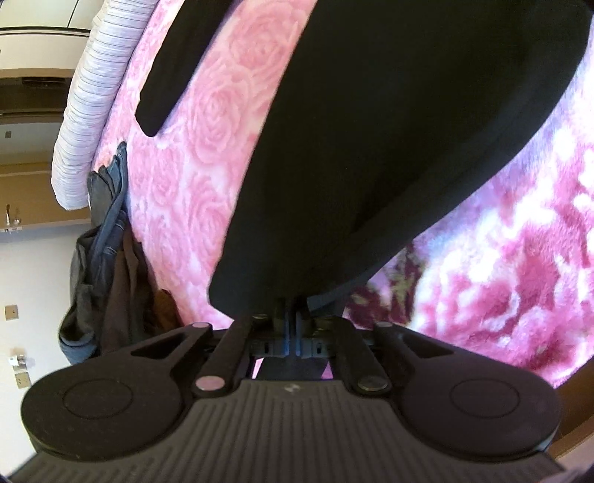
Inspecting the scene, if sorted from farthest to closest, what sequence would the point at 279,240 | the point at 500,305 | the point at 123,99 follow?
the point at 123,99
the point at 279,240
the point at 500,305

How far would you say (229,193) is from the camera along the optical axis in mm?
263

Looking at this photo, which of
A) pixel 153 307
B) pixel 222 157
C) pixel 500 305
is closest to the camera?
pixel 500 305

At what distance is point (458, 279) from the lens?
5.18 inches

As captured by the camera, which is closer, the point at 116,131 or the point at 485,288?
the point at 485,288

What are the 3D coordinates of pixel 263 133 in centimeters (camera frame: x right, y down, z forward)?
(-2.6, -9.1, 21.8)

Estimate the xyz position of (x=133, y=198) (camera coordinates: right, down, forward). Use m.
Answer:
(-0.301, -0.082, 0.455)

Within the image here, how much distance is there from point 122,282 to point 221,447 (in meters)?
0.416

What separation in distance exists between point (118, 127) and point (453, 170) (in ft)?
2.261

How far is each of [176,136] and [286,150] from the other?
0.730 ft

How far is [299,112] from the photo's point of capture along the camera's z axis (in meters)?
0.188

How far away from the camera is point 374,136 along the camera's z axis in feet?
0.498

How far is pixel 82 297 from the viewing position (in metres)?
0.313

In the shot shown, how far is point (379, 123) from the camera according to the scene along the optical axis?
149 millimetres

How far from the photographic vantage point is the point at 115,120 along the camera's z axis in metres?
0.549

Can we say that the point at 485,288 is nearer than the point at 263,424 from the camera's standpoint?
No

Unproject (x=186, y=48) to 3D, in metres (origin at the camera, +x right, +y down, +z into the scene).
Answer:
(-0.151, -0.271, 0.296)

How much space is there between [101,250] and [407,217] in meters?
0.479

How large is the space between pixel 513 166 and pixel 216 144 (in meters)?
0.267

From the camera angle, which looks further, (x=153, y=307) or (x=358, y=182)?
(x=153, y=307)

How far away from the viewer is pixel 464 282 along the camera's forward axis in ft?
0.424

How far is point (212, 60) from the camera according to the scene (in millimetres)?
277

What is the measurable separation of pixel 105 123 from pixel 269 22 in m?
0.654
